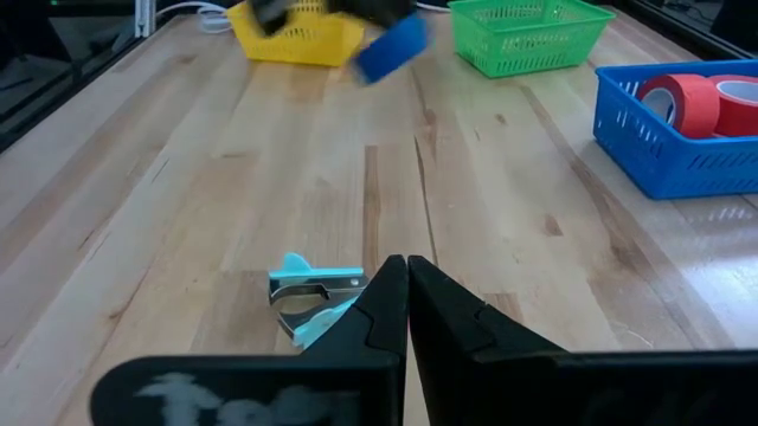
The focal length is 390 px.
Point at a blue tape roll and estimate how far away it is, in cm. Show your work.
Location: (393, 49)
Edge pixels: (382, 35), (404, 63)
Apparent size = √((404 - 382)² + (63 - 35)²) = 36 px
Real size ≈ 2.5 cm
Distance = focal length × real size / apparent size = 390 × 2.5 / 36 = 27.1 cm
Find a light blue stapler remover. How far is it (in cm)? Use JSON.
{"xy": [338, 283], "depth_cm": 20.8}
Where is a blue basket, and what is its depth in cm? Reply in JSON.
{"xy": [678, 166], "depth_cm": 24.4}
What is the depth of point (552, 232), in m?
0.254
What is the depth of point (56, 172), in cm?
31.3
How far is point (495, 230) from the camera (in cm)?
25.6
